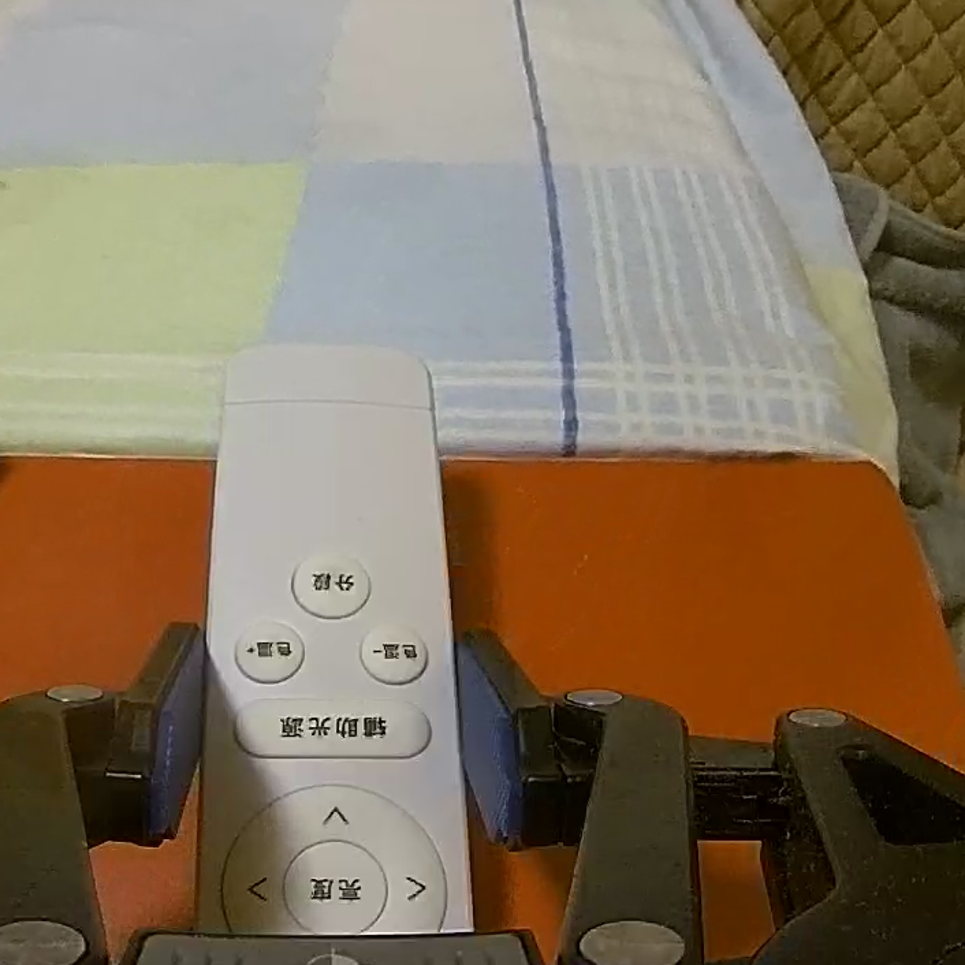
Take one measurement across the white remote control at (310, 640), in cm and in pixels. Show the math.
Real size: about 3.3 cm
Endpoints: (208, 640), (451, 640)
Size in pixels = 451 - 208 = 243 px
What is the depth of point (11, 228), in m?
0.303
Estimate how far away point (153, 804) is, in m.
0.094
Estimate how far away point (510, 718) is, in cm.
10.2
